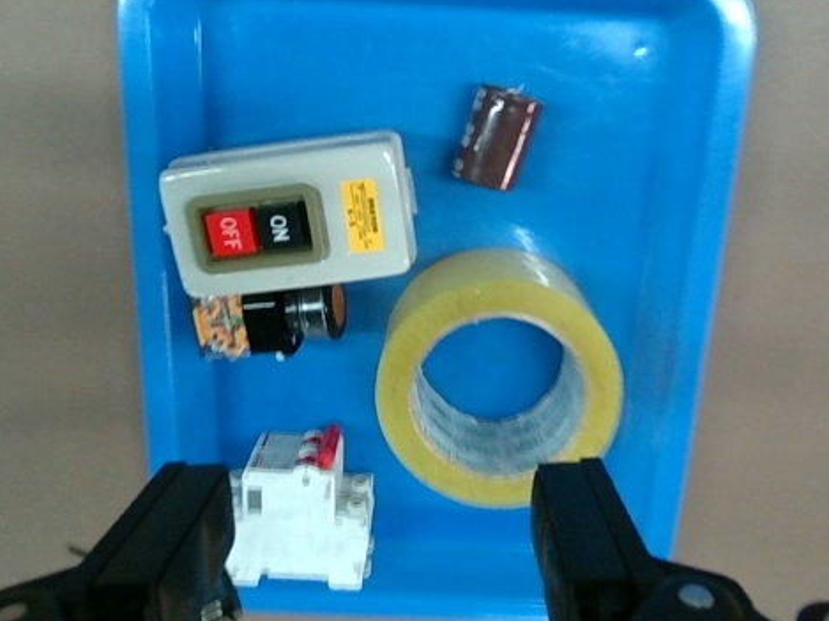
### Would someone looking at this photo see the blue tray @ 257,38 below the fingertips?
no

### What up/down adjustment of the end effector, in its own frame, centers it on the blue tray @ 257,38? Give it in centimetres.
14.0 centimetres up

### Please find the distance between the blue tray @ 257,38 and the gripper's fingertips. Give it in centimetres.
about 22.2 centimetres

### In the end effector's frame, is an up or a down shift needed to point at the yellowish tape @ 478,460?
down

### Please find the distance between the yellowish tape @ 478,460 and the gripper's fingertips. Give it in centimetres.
about 17.1 centimetres

